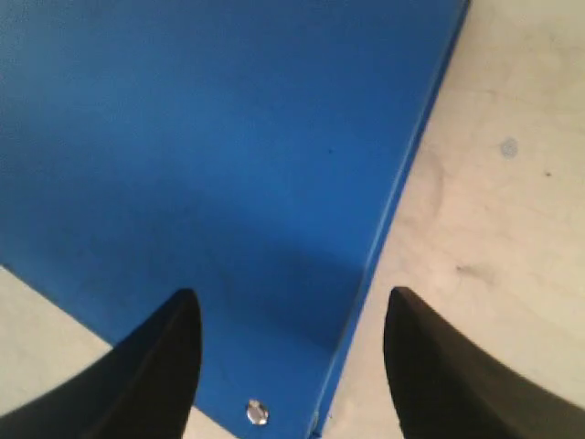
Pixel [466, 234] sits 130 mm from the camera.
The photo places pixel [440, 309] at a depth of 136 mm.
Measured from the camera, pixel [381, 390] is 99 mm away.
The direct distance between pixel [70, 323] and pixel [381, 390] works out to 187 mm.
